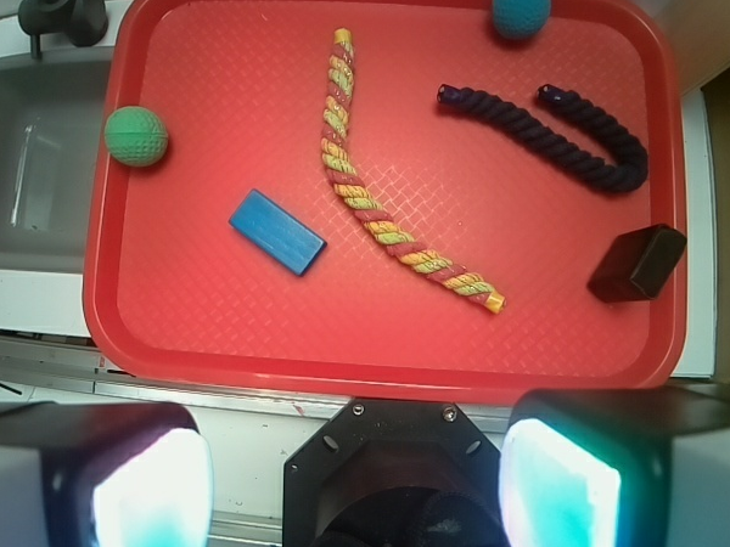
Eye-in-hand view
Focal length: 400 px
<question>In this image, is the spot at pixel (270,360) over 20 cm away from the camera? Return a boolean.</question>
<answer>true</answer>
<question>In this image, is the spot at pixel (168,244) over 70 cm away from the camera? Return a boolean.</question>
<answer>false</answer>
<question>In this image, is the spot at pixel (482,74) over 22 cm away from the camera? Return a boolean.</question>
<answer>true</answer>
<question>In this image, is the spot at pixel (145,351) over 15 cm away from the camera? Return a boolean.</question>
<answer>true</answer>
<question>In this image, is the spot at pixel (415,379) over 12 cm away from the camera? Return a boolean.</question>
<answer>true</answer>
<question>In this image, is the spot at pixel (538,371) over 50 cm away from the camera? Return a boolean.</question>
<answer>false</answer>
